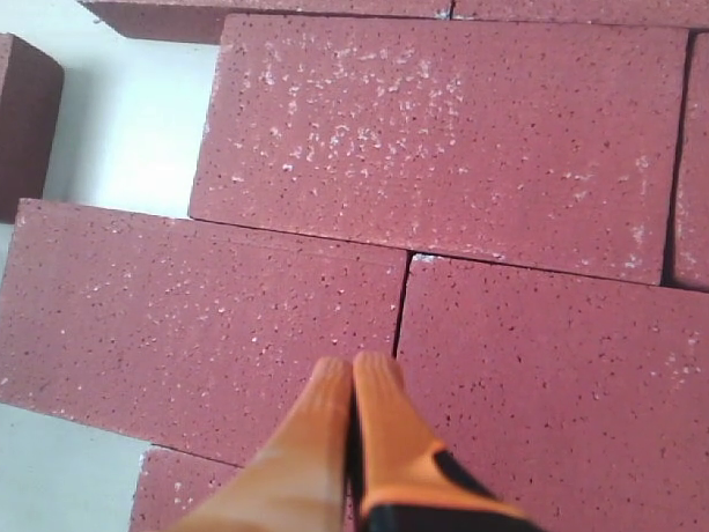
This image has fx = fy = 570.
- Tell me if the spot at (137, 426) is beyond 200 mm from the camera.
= Yes
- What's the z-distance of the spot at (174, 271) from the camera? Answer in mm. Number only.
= 318
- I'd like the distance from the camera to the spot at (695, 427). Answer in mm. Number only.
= 243
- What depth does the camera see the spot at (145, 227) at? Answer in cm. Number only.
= 32.6
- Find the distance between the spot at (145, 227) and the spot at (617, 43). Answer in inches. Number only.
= 10.4
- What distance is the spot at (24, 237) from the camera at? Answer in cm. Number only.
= 34.7
